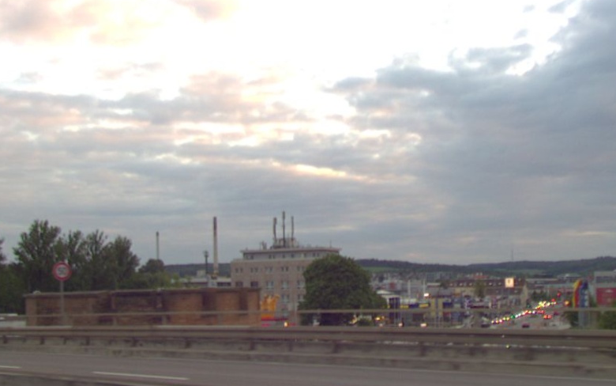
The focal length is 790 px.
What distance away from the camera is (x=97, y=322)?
28.2m

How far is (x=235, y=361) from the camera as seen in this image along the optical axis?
1922cm

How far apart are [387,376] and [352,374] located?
896 mm

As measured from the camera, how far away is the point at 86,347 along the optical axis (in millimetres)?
24357

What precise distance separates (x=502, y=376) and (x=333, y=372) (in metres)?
3.41

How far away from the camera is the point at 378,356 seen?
17.3 meters

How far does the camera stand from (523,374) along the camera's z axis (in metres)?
14.5

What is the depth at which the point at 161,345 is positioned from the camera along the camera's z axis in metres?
22.1

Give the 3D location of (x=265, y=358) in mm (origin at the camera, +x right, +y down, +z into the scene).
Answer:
(-1020, 3875, 18639)

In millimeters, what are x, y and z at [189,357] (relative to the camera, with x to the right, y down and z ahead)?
(-3121, 4223, 20370)

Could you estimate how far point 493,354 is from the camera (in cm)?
1565

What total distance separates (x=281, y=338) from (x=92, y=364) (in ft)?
17.7

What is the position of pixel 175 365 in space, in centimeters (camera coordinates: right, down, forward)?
(-323, 411, 1882)

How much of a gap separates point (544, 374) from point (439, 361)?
237cm

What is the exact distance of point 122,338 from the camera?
23021 millimetres

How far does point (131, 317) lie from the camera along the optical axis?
23269 millimetres
